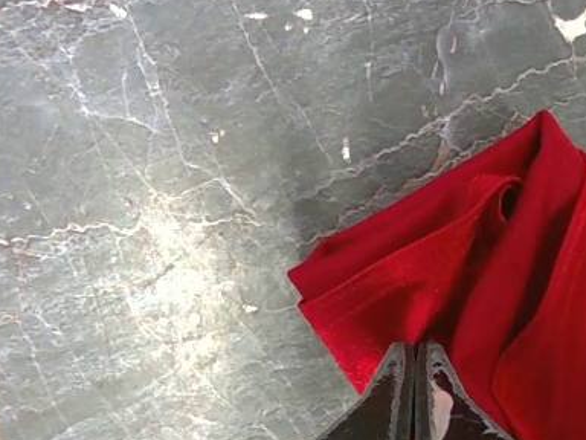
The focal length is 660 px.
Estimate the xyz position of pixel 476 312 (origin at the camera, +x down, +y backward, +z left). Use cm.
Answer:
(2.2, -14.9, -4.3)

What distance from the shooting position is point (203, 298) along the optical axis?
0.169 m

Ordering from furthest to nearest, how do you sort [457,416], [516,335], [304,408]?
[304,408]
[516,335]
[457,416]

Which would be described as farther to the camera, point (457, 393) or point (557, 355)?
point (557, 355)

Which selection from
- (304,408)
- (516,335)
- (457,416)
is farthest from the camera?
(304,408)

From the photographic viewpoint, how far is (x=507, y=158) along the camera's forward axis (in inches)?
6.05

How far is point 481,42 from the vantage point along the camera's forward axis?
0.157 metres

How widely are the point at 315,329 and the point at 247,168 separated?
0.042 m

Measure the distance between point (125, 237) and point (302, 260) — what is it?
42 millimetres

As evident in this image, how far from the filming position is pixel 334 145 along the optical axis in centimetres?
16.2

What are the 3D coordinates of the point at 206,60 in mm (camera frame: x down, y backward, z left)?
(-36, -161, 19)

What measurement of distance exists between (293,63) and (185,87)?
0.025 m

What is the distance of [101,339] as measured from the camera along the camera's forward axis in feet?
0.563

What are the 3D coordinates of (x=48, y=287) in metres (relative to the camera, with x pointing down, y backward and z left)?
(0.017, -0.170, 0.057)

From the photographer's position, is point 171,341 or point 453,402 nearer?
point 453,402

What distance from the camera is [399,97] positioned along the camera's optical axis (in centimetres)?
15.9

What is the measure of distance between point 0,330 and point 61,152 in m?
0.046

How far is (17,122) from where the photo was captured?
165 millimetres

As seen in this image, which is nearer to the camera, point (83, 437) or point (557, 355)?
point (557, 355)

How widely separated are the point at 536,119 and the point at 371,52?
0.042 m

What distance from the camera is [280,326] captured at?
169mm

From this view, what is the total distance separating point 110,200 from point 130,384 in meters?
0.046

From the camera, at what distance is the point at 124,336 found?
17.1 centimetres
